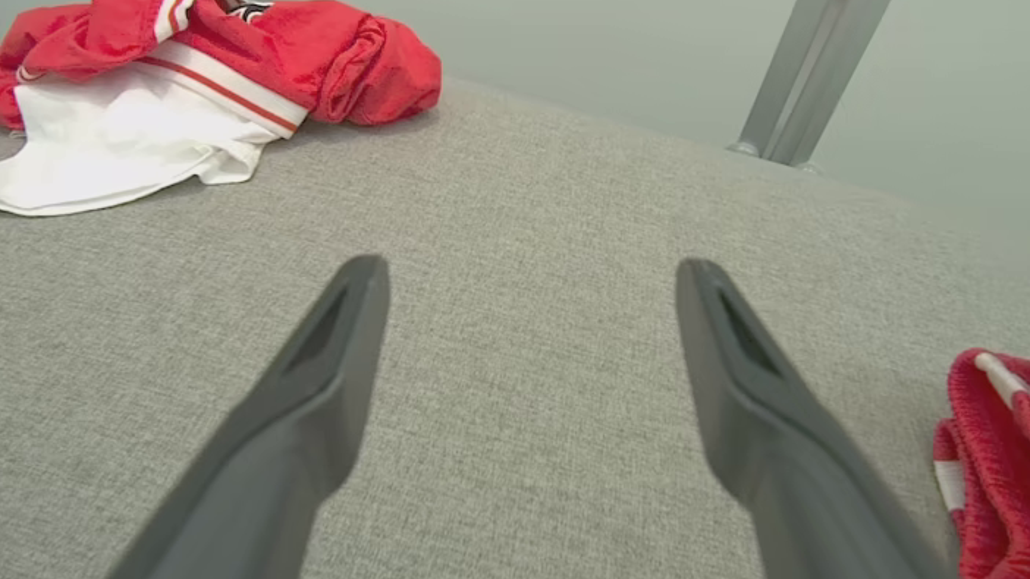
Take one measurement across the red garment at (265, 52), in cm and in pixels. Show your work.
Physical size ≈ 21.9 cm
Opposite edges: (0, 44), (437, 58)
Apparent size = √((437 - 0)² + (58 - 44)²) = 437 px
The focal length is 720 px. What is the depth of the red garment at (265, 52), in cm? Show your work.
Distance = focal length × physical size / apparent size = 720 × 21.9 / 437 = 36.1 cm
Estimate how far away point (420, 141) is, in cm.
38.4
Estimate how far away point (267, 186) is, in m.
0.33
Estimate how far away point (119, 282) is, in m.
0.27
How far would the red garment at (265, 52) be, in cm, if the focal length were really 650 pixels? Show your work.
Distance = focal length × physical size / apparent size = 650 × 21.9 / 437 = 32.6 cm
